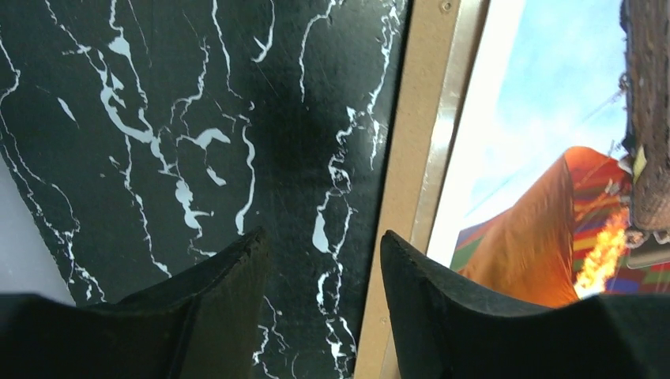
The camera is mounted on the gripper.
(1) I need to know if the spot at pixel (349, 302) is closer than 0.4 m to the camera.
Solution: Yes
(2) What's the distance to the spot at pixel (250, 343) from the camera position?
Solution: 0.116 m
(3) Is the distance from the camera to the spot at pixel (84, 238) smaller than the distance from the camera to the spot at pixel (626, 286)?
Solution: Yes
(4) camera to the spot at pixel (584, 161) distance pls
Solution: 0.173 m
